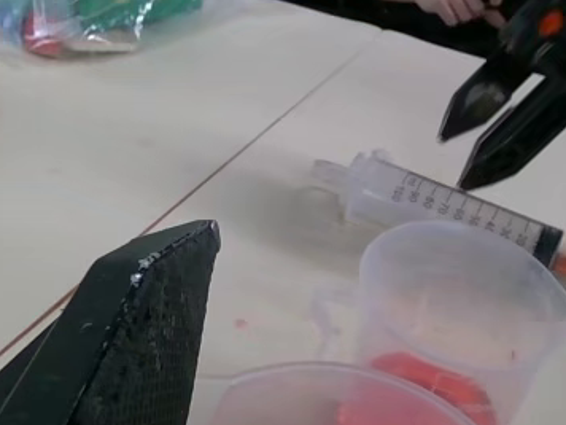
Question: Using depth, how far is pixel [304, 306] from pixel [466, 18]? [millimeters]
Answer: 633 millimeters.

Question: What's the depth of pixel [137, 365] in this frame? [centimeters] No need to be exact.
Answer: 7 centimeters.

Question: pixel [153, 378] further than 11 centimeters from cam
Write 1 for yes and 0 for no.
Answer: 0

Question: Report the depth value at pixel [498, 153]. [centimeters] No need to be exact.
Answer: 31 centimeters.

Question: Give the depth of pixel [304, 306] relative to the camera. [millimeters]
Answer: 325 millimeters.

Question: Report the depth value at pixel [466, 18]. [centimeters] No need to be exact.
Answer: 82 centimeters.

